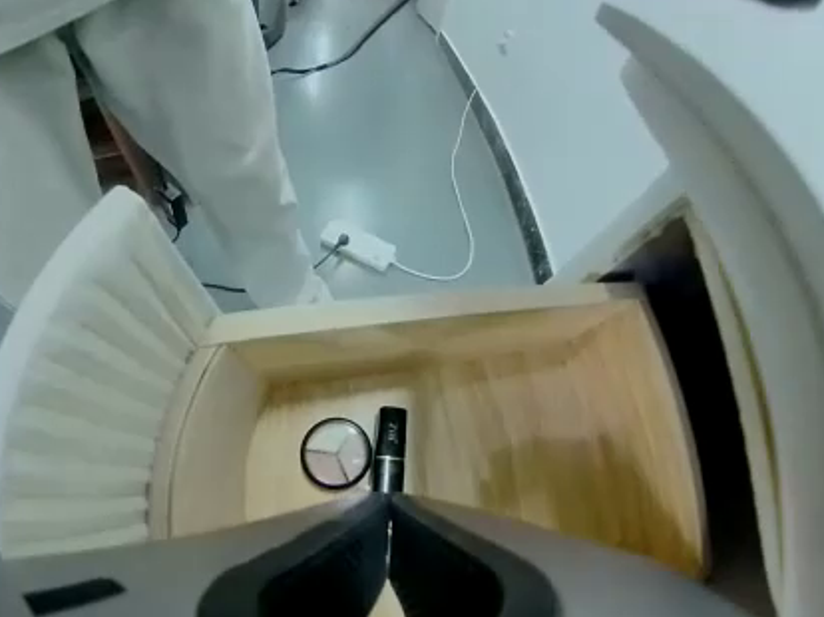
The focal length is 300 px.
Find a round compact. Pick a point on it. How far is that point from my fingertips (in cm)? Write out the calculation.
Where the fingertips would meet: at (372, 490), depth ≈ 10.7 cm
Round compact: at (335, 456), depth ≈ 21.1 cm
Ahead = object depth - fingertip depth = 21.1 - 10.7 = 10.4 cm
Right of the fingertips ≈ -3.4 cm
Down from the fingertips ≈ 2.6 cm
Total distance = √(ahead² + right² + down²) = √(10.4² + (-3.4)² + 2.6²) = 11.2 cm
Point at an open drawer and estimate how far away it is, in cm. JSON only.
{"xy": [544, 418], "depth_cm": 24.3}
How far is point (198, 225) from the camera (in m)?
0.89
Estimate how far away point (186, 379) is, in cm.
12.1
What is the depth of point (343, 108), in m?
1.17
